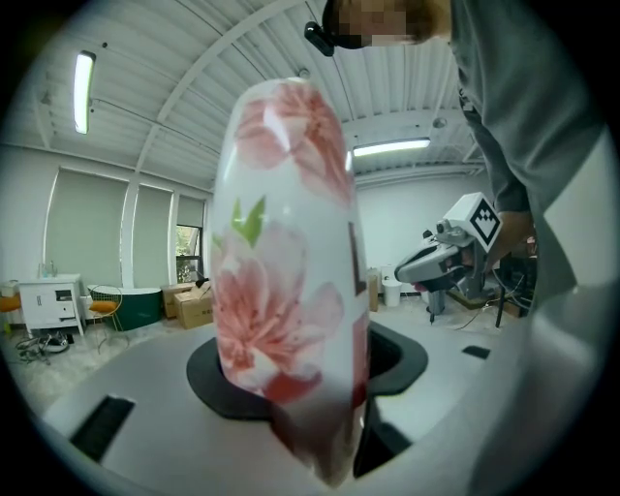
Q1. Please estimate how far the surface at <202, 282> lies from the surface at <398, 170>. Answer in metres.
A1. approx. 4.314 metres

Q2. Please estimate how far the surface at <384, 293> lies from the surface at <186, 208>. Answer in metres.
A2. approx. 4.638 metres

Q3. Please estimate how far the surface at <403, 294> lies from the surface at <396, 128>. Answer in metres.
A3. approx. 3.151 metres

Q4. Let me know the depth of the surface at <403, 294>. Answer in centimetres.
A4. approx. 274.4 centimetres

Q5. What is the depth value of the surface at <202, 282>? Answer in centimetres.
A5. approx. 216.6 centimetres

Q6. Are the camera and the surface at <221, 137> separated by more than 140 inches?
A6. no

